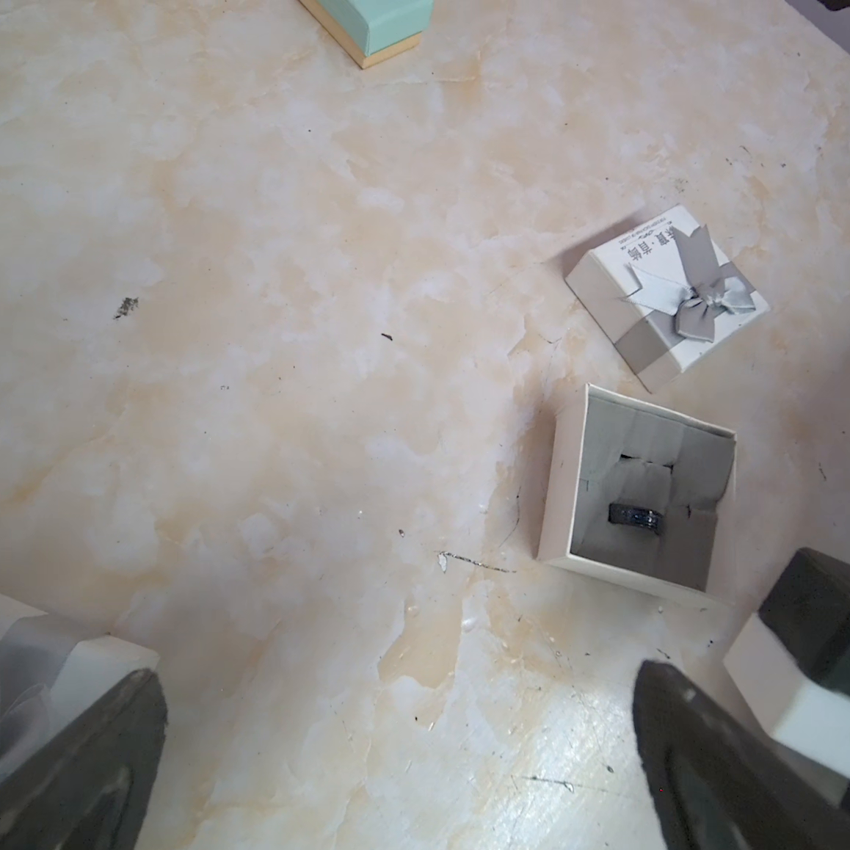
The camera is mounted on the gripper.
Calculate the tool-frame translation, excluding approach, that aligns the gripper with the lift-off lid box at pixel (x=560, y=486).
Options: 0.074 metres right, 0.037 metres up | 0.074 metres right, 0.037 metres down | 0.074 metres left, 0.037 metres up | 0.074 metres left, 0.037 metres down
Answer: 0.074 metres right, 0.037 metres down
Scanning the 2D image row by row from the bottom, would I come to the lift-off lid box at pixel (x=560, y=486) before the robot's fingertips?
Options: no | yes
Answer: no
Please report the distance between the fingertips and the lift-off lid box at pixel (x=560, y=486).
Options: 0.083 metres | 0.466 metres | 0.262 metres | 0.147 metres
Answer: 0.147 metres
